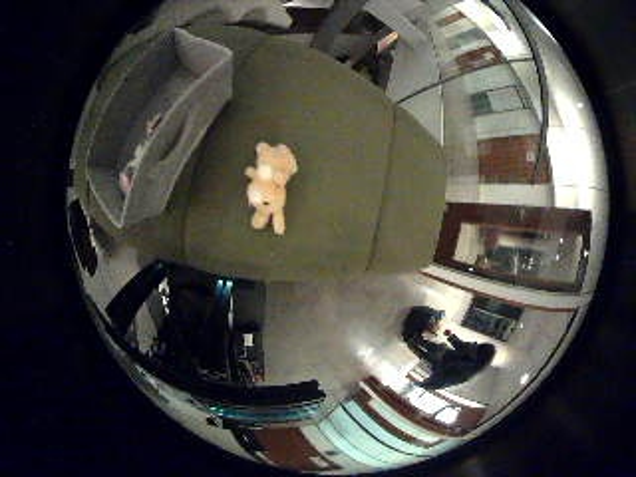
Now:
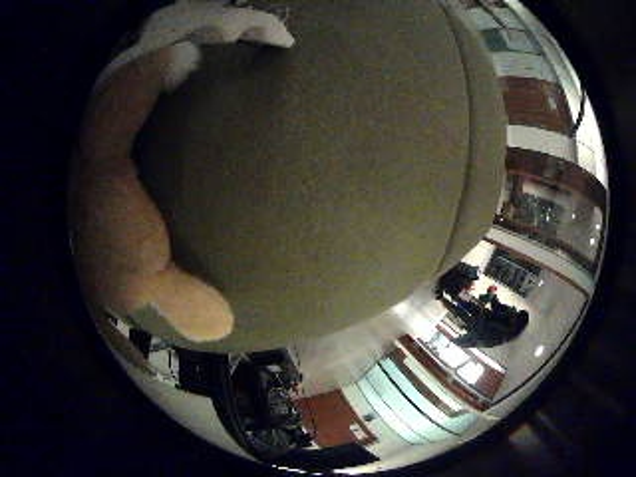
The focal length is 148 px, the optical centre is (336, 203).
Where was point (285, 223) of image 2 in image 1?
[303, 210]
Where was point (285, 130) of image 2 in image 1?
[308, 189]
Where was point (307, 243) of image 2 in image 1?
[307, 218]
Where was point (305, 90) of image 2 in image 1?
[314, 181]
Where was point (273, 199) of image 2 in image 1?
[302, 204]
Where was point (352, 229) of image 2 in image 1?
[320, 219]
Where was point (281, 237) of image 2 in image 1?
[301, 214]
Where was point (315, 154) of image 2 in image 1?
[314, 196]
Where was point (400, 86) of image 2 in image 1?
[342, 179]
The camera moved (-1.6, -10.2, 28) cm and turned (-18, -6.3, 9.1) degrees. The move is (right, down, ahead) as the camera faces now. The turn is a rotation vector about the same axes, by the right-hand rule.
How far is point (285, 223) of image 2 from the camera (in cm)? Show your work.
Same point in image 1: (303, 210)
Lens distortion: small
Without the rotation = (303, 210) rotated by (18, 6.3, -9.1) degrees = (317, 167)
Shift in y = 167 − 223 = -56 px
Pixels from centre = 167 − 203 = -36 px
Depth = (focal length × move down − pixels from centre × move ahead) / shift = (148 × (-10.2) − (-36) × 28) / (-56) = (-1509.6 − (-1008)) / (-56) = -501.6 / (-56) = 9.0 cm
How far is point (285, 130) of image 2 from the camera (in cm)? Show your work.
Same point in image 1: (308, 189)
Lens distortion: too large to triangulate
Depth by eye ≈ 7.6 cm
